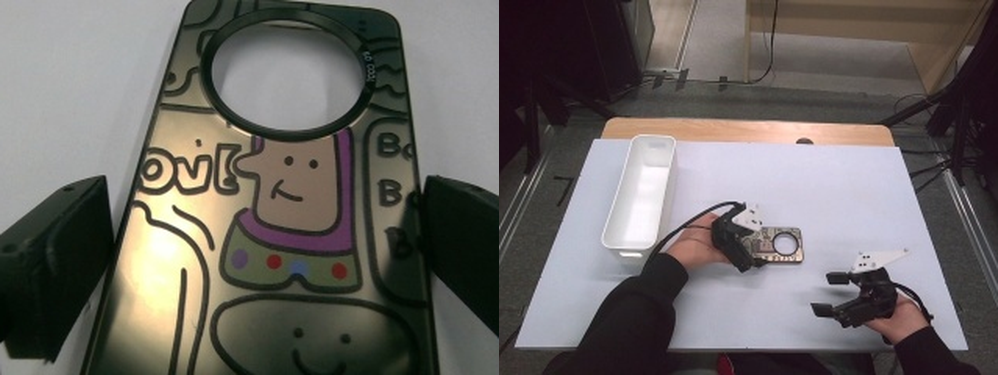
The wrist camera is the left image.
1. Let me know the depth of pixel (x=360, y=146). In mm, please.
100 millimetres
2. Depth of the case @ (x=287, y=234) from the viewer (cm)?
8.8 centimetres
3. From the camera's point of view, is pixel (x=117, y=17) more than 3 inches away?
Yes
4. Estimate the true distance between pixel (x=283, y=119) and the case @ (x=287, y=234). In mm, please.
47 millimetres
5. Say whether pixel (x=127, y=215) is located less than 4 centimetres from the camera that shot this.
No
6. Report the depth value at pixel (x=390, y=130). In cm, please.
10.3 centimetres
